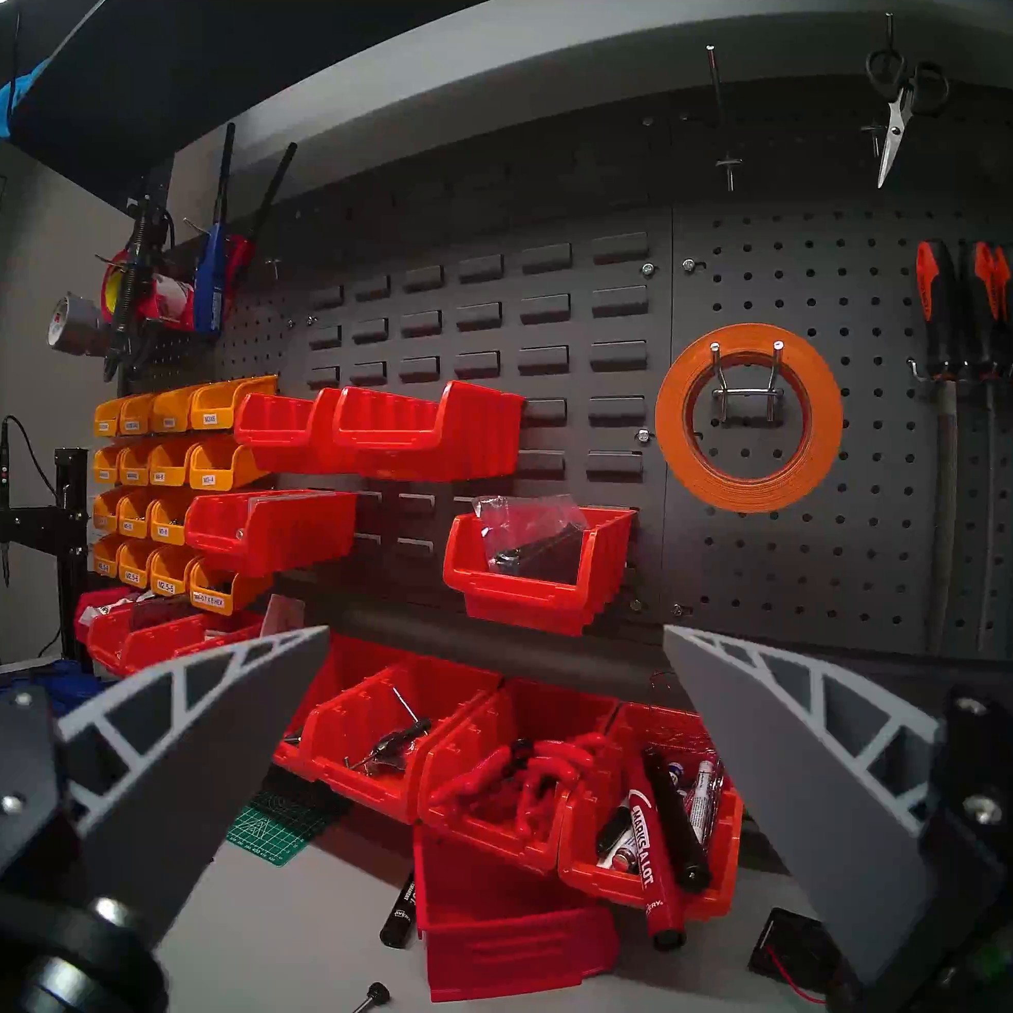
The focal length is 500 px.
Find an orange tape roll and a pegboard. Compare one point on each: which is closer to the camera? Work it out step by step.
Orange tape roll: pixel (745, 342), depth ≈ 29.6 cm
Pegboard: pixel (512, 261), depth ≈ 49.6 cm
Depths: 29.6 < 49.6
Answer: orange tape roll
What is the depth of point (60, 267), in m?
1.254
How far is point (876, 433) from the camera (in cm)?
35.9
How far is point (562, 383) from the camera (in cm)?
47.5
